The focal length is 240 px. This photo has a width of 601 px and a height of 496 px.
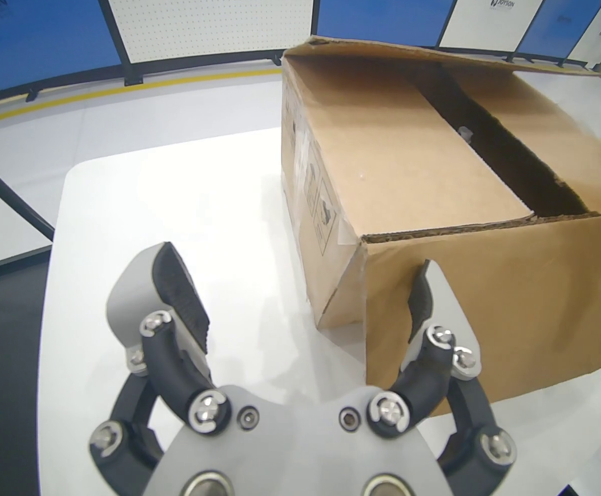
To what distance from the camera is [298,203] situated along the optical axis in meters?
0.244

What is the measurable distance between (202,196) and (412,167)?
11.23 inches

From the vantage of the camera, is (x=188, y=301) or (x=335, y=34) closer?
(x=188, y=301)

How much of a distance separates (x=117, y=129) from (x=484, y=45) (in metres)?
3.758

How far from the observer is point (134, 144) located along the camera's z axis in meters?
1.378

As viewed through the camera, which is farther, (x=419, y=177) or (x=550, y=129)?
(x=550, y=129)

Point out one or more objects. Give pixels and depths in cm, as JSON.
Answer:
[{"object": "box", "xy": [399, 150], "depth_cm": 15.2}]

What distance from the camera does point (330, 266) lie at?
170mm

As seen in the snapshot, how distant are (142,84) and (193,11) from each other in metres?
0.646

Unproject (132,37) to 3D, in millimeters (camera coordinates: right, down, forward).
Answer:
(-1203, -1499, 1587)

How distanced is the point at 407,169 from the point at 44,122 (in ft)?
7.593

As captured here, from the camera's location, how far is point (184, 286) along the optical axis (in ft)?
0.328

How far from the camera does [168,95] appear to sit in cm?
170.3

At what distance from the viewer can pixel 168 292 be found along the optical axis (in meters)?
0.087

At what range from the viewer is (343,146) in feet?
0.498

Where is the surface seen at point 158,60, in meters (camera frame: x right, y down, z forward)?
(-1.098, -1.447, 1.765)

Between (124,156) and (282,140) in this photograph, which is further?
(124,156)

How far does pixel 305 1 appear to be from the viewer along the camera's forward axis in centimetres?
178.9
